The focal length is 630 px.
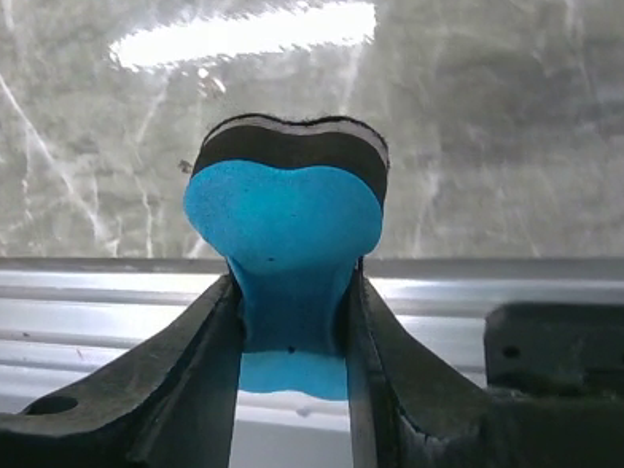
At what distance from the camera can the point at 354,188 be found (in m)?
0.113

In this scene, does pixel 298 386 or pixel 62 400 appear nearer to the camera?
pixel 62 400

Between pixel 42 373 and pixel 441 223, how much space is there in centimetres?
24.4

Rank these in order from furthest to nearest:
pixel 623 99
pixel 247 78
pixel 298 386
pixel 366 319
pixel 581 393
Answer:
1. pixel 581 393
2. pixel 247 78
3. pixel 623 99
4. pixel 298 386
5. pixel 366 319

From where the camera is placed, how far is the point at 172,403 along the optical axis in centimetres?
7.7

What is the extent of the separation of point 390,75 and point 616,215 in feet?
0.282

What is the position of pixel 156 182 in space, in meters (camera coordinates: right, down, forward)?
(-0.062, -0.021, 0.249)

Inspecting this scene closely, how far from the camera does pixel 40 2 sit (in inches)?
8.60

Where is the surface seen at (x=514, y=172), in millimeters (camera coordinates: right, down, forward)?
(66, -20, 202)

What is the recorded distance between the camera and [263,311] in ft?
0.447

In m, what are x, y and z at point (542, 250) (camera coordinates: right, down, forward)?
(0.080, 0.006, 0.215)

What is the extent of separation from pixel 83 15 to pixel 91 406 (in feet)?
0.590

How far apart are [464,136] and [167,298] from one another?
0.153m

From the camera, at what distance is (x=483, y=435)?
36 millimetres

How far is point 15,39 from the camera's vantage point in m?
0.230

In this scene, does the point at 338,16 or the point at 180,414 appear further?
the point at 338,16

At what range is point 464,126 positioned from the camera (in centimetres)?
19.9

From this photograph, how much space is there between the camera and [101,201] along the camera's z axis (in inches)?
10.36

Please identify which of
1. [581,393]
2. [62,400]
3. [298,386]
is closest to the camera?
[62,400]

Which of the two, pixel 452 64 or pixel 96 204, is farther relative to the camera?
pixel 96 204

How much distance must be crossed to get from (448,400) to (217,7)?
16.1cm

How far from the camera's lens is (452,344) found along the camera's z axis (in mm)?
250

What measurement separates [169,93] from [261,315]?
0.118 meters
